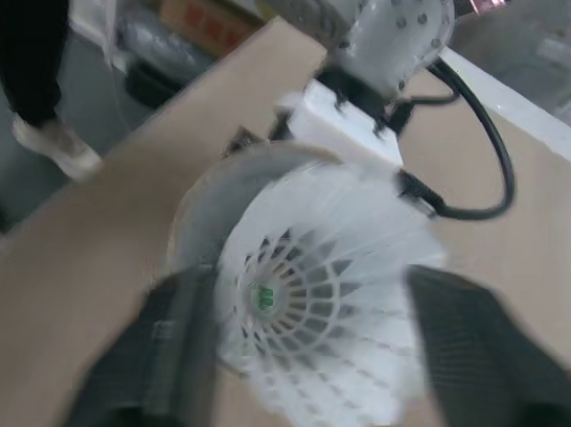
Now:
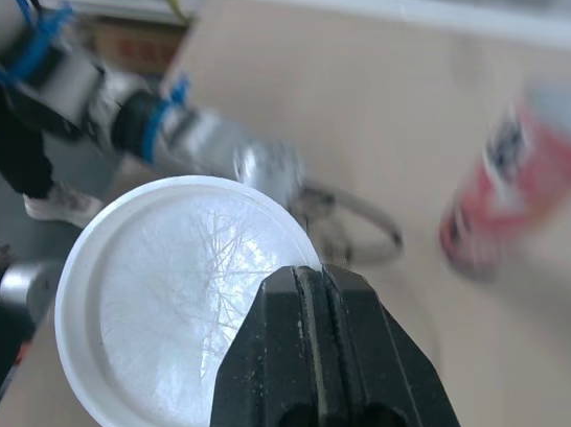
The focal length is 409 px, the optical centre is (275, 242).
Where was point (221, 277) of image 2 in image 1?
moved
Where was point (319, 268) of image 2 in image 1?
on the gripper
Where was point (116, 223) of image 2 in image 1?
moved
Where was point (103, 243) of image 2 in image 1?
moved
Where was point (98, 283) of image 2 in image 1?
moved
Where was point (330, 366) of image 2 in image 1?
on the gripper
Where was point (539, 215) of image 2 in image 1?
out of view
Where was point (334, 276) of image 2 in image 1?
on the gripper
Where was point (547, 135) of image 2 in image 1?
out of view
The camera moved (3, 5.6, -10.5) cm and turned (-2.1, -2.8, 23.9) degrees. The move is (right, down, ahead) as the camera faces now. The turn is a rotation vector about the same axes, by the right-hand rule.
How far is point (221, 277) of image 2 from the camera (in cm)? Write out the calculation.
Match in image 1: it moved, so can't triangulate
Depth by eye ≈ 11.2 cm
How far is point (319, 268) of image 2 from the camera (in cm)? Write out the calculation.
Match in image 1: it moves with the camera, so can't triangulate
Depth by eye ≈ 9.7 cm
